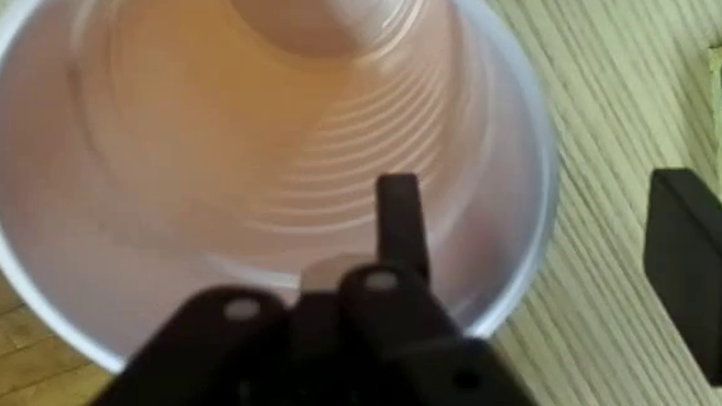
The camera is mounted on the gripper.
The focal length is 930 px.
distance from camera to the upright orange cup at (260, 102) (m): 0.241
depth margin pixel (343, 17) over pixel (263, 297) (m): 0.130
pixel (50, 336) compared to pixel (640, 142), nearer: pixel (640, 142)
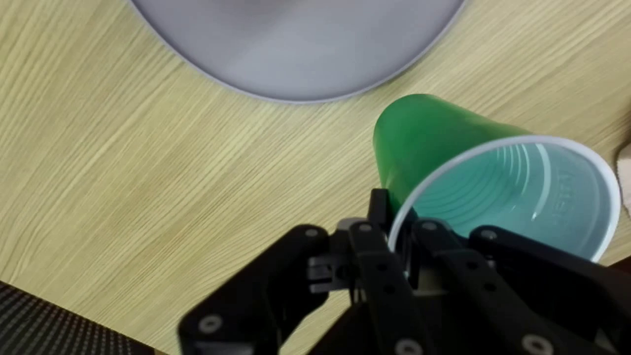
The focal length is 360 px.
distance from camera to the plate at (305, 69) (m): 0.301
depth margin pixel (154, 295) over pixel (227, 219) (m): 0.075
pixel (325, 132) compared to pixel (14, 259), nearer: pixel (325, 132)
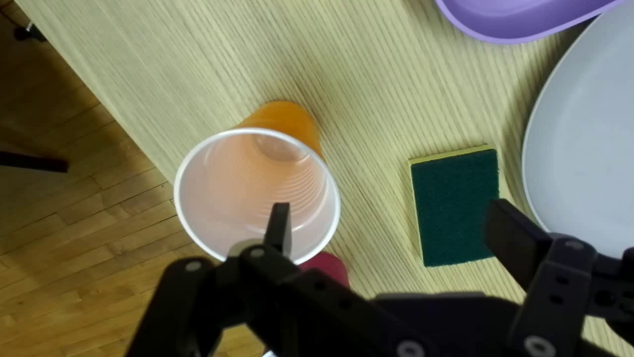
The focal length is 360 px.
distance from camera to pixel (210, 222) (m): 0.229
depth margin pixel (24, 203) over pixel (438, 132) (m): 0.889
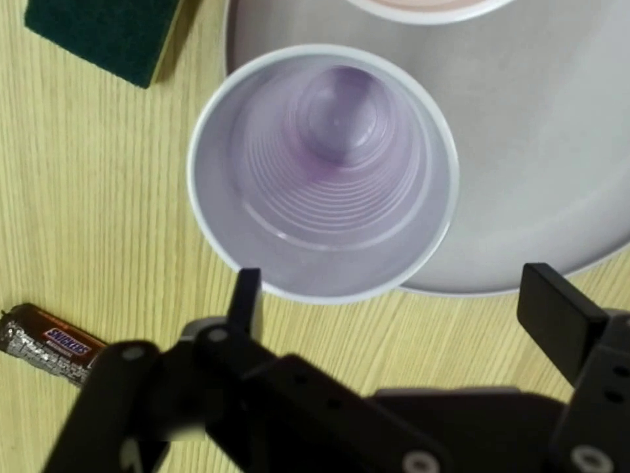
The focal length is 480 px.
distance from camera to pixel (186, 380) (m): 0.111
